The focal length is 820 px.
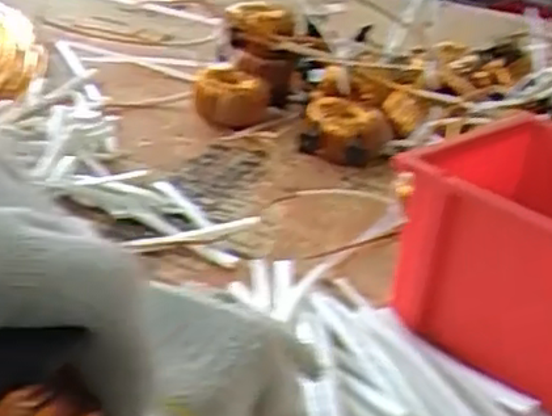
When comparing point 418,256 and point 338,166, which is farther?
point 338,166

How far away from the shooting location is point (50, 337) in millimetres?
201

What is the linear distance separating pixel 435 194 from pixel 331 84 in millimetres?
346

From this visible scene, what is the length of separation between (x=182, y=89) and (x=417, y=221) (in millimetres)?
443

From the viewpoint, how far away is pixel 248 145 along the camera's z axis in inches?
30.76

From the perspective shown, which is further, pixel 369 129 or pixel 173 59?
pixel 173 59

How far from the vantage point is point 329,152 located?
763 millimetres

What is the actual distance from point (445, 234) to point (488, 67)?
382mm

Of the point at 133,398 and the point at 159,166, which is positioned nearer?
the point at 133,398

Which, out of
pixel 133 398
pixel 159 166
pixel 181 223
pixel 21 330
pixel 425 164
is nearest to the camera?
pixel 21 330

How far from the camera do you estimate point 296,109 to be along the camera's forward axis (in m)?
0.867

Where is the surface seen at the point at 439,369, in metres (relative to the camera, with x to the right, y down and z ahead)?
(0.100, 0.098, 0.500)

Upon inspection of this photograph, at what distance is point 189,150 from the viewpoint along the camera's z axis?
0.764 m

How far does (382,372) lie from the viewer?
0.483m

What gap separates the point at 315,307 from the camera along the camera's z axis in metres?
0.539

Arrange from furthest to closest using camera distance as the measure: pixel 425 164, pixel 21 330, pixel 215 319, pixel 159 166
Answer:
pixel 159 166, pixel 425 164, pixel 215 319, pixel 21 330

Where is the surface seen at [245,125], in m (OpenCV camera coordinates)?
(-0.030, -0.081, 0.817)

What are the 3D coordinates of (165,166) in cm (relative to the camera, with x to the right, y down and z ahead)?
(-9.8, -3.7, 73.9)

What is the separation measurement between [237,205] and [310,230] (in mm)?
65

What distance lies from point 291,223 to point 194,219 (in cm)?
7.9

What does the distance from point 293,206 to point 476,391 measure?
0.248m

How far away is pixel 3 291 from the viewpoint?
19.0 centimetres

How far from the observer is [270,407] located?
1.150 ft
